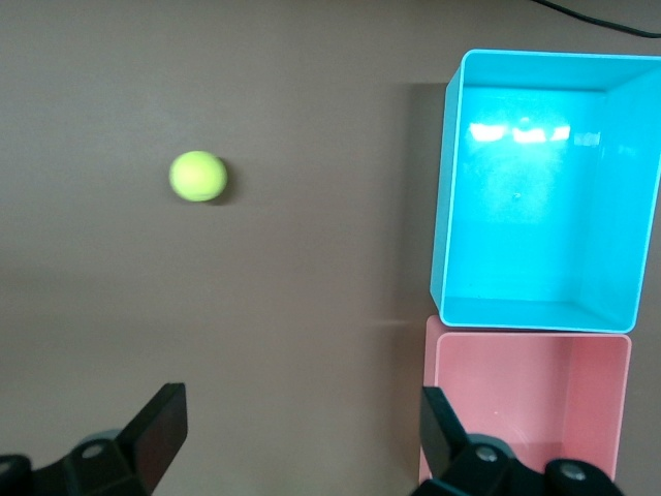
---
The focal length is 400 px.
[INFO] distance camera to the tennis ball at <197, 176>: 51cm
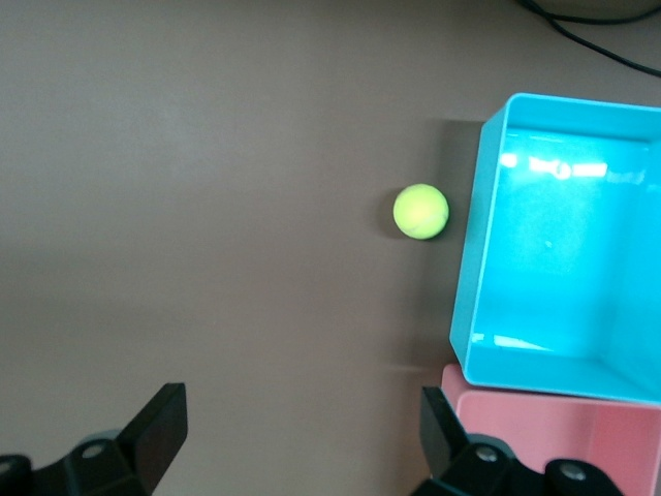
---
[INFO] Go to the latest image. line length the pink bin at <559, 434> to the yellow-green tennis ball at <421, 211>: 39cm
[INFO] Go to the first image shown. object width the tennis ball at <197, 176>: 8cm
